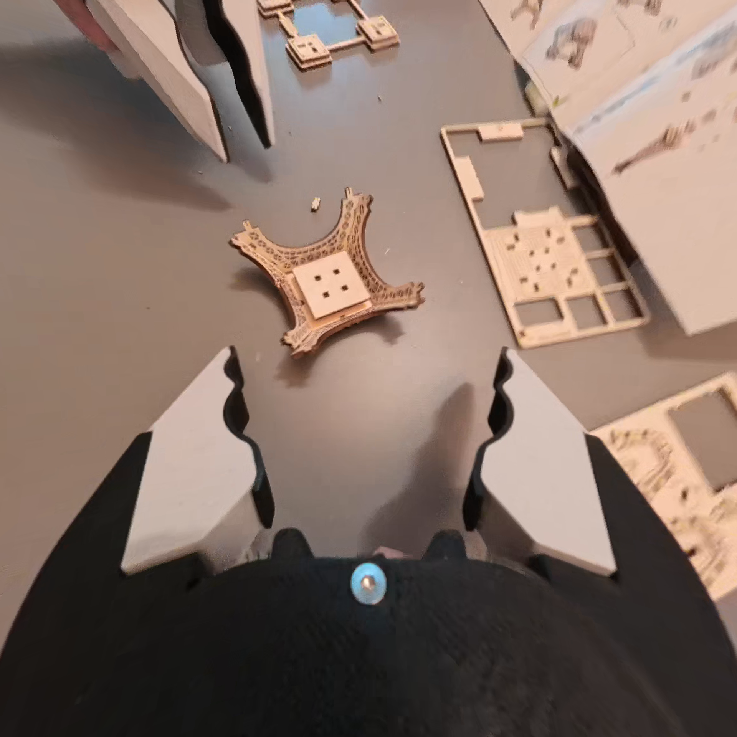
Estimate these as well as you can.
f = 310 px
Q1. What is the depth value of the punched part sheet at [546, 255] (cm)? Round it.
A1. 20 cm

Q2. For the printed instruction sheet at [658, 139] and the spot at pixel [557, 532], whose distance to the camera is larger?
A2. the printed instruction sheet at [658, 139]

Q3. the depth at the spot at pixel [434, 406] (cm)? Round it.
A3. 17 cm

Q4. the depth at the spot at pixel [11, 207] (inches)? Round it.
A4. 7 in

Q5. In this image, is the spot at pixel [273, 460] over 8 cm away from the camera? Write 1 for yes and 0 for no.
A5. 1

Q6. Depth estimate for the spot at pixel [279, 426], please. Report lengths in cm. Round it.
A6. 15 cm

